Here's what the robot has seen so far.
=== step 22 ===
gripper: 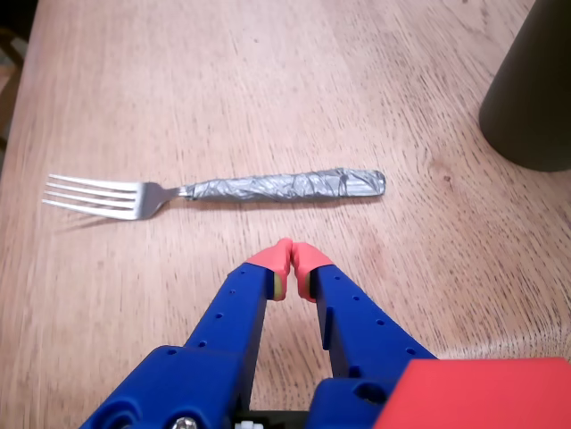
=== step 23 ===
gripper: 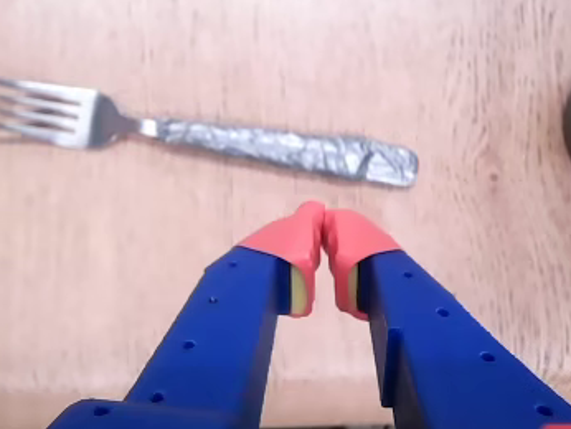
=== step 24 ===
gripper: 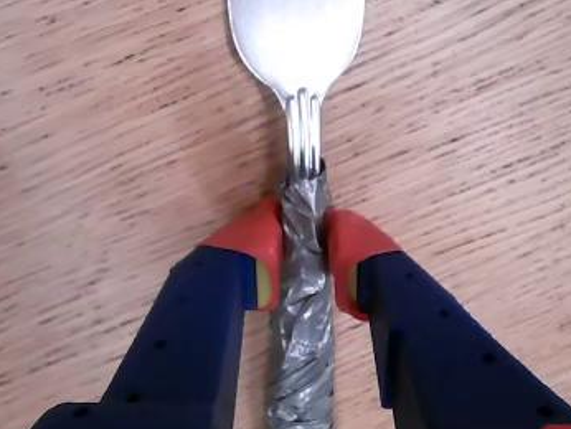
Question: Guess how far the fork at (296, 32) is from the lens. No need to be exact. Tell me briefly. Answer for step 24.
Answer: Close to 18 centimeters.

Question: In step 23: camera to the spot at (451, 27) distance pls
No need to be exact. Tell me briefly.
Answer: Somewhere near 31 centimeters.

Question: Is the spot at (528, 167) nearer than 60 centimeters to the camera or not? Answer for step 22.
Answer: Yes

